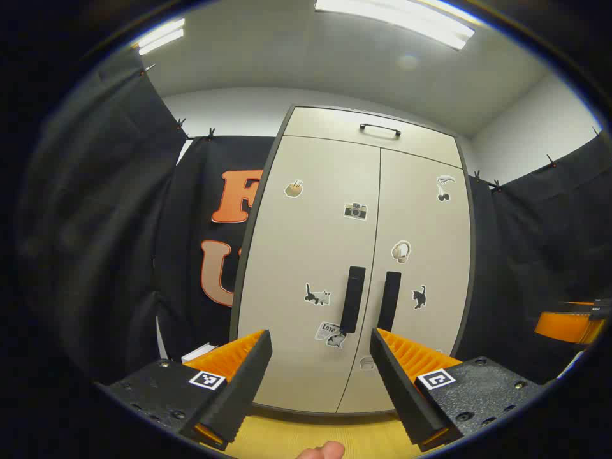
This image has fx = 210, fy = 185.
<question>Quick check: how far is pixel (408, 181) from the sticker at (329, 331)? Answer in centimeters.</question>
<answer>41.6</answer>
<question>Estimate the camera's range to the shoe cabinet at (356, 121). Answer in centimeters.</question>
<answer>49.8</answer>
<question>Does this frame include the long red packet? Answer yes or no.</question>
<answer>No</answer>
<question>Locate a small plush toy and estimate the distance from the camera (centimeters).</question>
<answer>Small plush toy not visible</answer>
